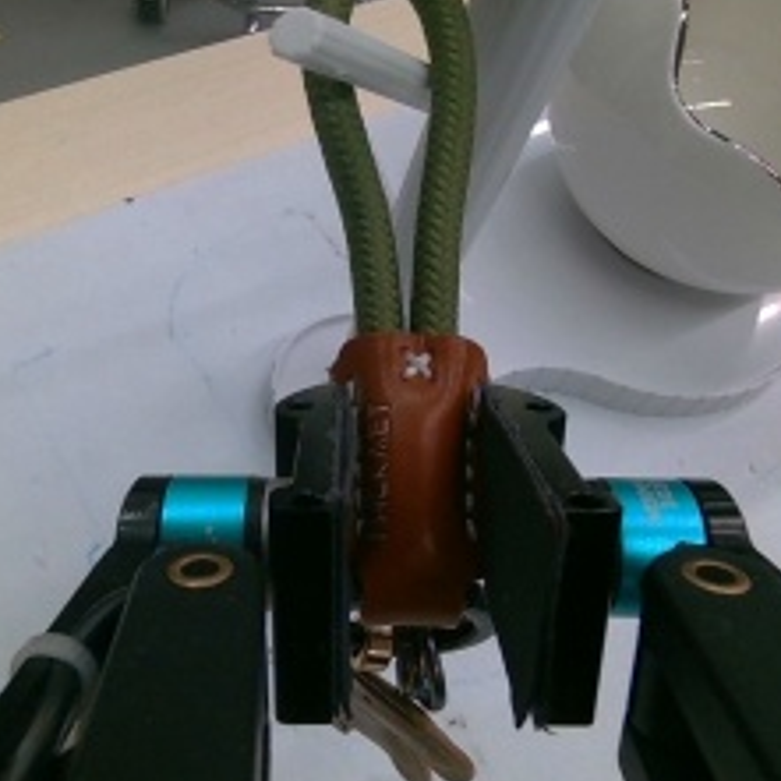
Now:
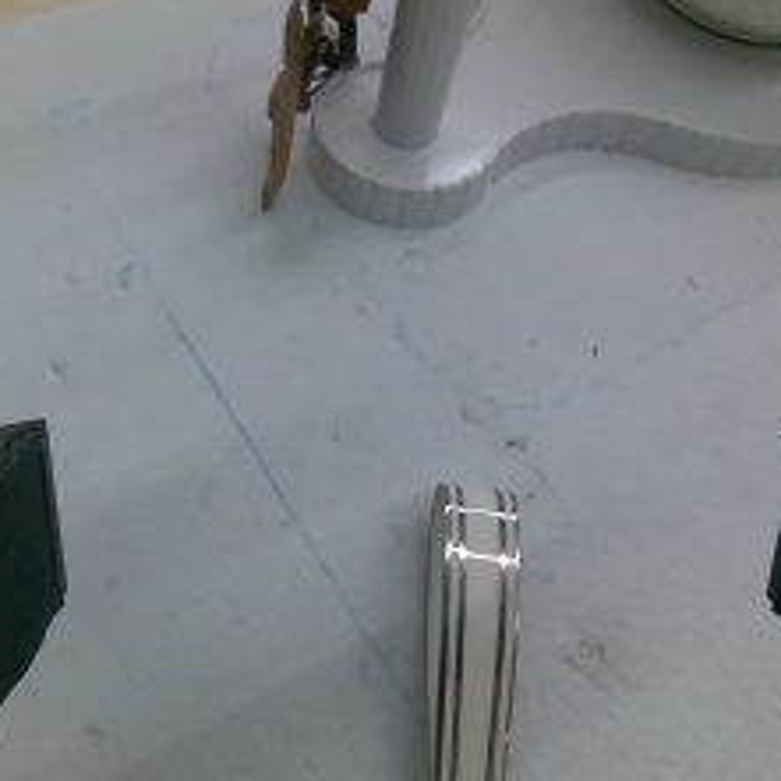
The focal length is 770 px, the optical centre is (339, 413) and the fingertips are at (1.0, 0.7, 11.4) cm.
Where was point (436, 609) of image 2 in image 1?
out of view
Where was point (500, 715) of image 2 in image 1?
out of view
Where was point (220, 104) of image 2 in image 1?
[182, 350]
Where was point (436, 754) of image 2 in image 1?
out of view
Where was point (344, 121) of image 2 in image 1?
[305, 371]
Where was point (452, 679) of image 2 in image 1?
out of view
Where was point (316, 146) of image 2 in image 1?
[271, 400]
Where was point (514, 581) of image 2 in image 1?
out of view
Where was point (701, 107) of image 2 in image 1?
[630, 357]
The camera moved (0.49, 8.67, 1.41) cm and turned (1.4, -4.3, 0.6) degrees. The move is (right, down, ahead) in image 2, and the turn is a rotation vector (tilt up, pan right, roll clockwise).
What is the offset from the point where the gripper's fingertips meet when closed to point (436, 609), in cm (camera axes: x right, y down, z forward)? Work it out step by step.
Match in image 1: out of view, so can't triangulate
Depth by eye: about 17.0 cm
Right of the camera = (x - centre x) * depth / focal length = (436 - 339) * 17.0 / 770 = 2.1 cm
Down from the camera = (y - centre y) * depth / focal length = (609 - 413) * 17.0 / 770 = 4.3 cm
Offset = (right, down, depth) - fingertips = (2.1, 4.3, 17.0) - (1.0, 0.7, 11.4) = (1.1, 3.6, 5.6) cm
Is that point where the fingertips would close? no
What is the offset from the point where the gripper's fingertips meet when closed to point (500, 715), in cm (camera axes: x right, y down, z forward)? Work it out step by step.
Match in image 1: out of view, so can't triangulate
Depth by eye: about 16.0 cm
Right of the camera = (x - centre x) * depth / focal length = (500 - 339) * 16.0 / 770 = 3.3 cm
Down from the camera = (y - centre y) * depth / focal length = (715 - 413) * 16.0 / 770 = 6.3 cm
Offset = (right, down, depth) - fingertips = (3.3, 6.3, 16.0) - (1.0, 0.7, 11.4) = (2.3, 5.6, 4.6) cm
Is that point where the fingertips would close? no
